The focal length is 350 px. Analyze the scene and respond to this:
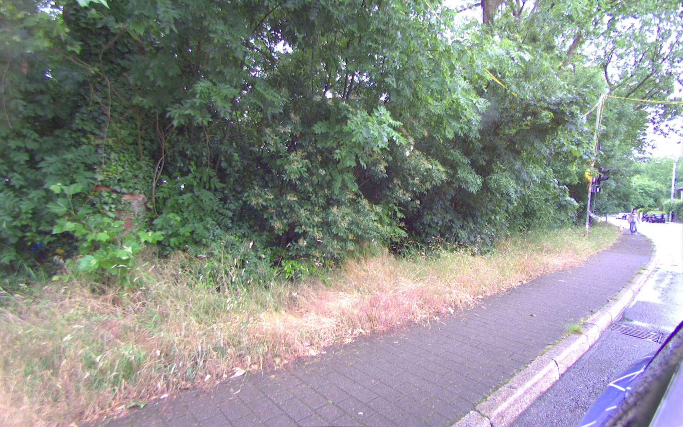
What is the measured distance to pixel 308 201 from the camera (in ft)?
16.2

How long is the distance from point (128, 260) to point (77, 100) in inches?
74.4

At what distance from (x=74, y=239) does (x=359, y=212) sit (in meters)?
3.34

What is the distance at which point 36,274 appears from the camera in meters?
3.20

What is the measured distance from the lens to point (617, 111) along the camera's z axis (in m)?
16.1

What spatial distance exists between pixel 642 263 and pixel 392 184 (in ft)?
26.6

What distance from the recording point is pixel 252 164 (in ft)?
15.8

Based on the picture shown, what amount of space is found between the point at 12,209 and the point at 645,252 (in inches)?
636

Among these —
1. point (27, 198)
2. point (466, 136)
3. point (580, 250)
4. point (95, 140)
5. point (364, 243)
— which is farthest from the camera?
point (580, 250)

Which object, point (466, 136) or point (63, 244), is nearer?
point (63, 244)

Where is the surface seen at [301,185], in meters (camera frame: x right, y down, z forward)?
(-0.48, -0.31, 4.70)

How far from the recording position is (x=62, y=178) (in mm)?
3473

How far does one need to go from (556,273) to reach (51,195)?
8.71m

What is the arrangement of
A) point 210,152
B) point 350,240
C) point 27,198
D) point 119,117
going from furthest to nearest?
point 350,240
point 210,152
point 119,117
point 27,198

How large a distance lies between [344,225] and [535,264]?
476cm

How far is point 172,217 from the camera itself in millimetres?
4130

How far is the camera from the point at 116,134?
3.90m

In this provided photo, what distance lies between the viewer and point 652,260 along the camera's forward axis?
10.2m

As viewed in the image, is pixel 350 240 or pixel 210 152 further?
pixel 350 240

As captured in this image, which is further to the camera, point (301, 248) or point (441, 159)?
point (441, 159)

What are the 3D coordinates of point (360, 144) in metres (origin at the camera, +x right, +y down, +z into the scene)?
(0.26, -0.69, 3.90)

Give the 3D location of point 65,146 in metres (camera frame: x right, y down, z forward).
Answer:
(-2.91, -0.65, 3.78)

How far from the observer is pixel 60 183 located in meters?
3.40
